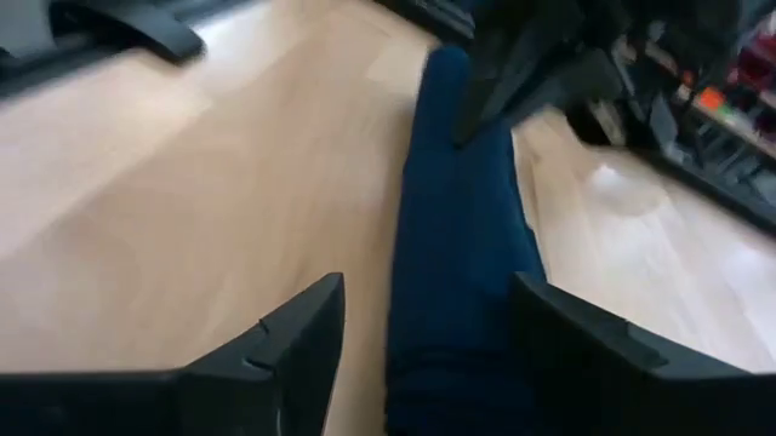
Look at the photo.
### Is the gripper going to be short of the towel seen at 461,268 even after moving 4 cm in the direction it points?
No.

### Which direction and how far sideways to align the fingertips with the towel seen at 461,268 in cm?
1.3 cm to the right.

